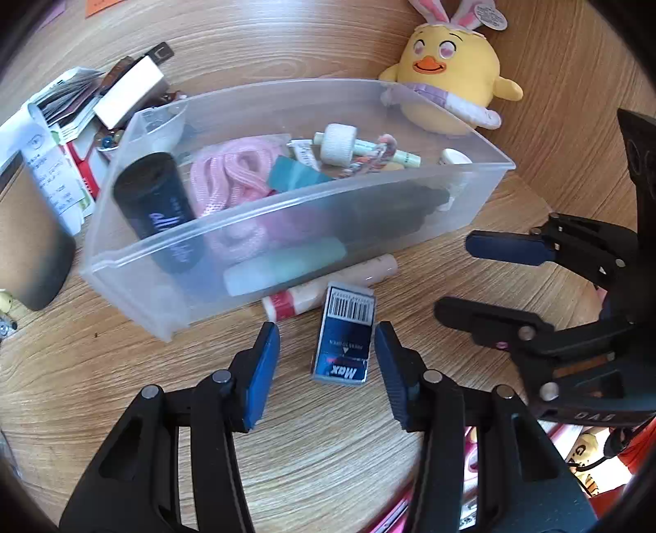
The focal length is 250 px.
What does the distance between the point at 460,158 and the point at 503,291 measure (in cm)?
11.3

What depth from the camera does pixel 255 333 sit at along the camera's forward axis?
132 mm

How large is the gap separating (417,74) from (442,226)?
22.3 centimetres

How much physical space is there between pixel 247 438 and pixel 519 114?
46.7 centimetres

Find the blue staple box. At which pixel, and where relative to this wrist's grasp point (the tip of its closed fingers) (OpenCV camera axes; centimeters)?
(343,334), offset (0.8, -0.1, -1.1)

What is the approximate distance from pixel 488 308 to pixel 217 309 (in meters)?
0.137

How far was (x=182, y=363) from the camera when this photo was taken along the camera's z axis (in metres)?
0.116

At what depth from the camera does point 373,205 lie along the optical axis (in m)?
0.112

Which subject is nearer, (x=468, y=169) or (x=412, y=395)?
(x=412, y=395)

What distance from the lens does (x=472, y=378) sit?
0.414 feet

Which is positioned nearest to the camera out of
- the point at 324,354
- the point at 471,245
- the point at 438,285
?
the point at 324,354

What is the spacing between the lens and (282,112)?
0.653 ft

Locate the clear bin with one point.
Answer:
[287,229]

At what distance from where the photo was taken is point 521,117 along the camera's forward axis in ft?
0.782

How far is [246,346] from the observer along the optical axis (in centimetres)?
12.8

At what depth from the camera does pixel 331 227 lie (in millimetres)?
114

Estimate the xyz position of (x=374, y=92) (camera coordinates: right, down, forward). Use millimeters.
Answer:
(48, -180, 214)

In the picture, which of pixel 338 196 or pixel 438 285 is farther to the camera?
pixel 438 285

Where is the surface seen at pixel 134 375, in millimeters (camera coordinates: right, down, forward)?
(-114, 65, 105)
